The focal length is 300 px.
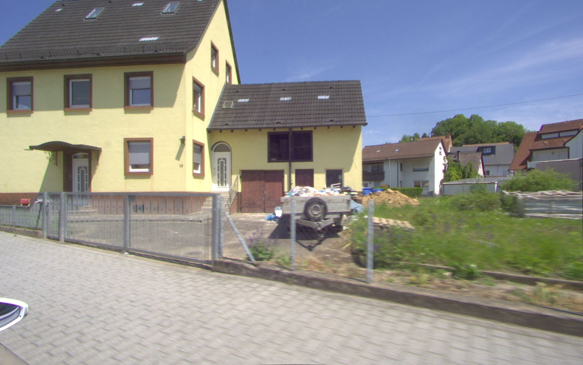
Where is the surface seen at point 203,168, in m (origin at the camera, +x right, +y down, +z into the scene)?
(-4.41, -0.94, 14.89)

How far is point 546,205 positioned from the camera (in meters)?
8.10

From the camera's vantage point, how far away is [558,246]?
428 cm

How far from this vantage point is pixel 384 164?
168ft

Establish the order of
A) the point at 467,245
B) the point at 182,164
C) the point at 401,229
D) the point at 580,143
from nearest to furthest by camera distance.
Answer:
the point at 467,245
the point at 401,229
the point at 182,164
the point at 580,143

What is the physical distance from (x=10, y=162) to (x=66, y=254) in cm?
1161

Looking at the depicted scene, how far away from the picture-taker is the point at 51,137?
13525mm

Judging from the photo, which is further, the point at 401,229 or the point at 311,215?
the point at 311,215

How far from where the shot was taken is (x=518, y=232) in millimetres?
6973

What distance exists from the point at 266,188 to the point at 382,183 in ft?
130

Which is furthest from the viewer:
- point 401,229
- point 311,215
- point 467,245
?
point 311,215

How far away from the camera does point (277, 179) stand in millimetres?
15563

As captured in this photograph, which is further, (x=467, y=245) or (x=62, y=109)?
(x=62, y=109)

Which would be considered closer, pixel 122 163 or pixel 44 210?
pixel 44 210

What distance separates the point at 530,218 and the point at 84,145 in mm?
15929

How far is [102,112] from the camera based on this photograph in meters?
13.5

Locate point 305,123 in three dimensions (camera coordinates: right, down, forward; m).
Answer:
(0.65, -3.07, 14.88)

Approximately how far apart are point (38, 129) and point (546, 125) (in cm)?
6691

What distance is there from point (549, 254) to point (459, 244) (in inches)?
45.2

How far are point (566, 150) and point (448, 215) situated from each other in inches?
2062

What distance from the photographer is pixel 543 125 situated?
51218mm

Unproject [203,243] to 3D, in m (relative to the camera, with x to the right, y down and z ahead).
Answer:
(-2.30, 1.38, 7.73)

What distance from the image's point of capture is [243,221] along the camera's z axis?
39.2 feet
